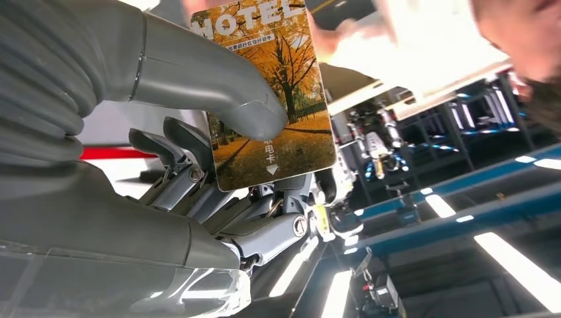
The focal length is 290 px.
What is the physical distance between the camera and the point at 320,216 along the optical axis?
1906mm

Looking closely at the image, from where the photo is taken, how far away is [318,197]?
173.6cm

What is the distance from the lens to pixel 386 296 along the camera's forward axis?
176.8 centimetres

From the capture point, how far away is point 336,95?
2.306m

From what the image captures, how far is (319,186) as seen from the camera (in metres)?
1.754

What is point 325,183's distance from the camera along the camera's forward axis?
175.5cm

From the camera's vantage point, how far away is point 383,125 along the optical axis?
355.1 centimetres
